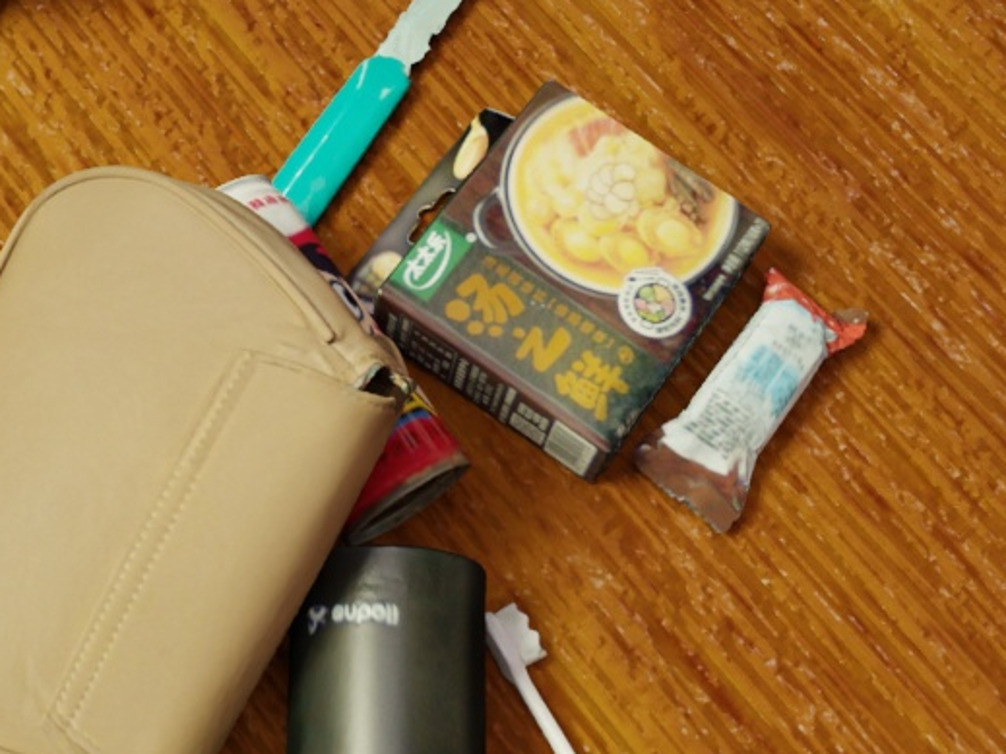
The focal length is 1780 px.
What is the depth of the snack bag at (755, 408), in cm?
65.8
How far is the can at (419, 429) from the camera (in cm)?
64.9
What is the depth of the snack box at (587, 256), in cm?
67.3
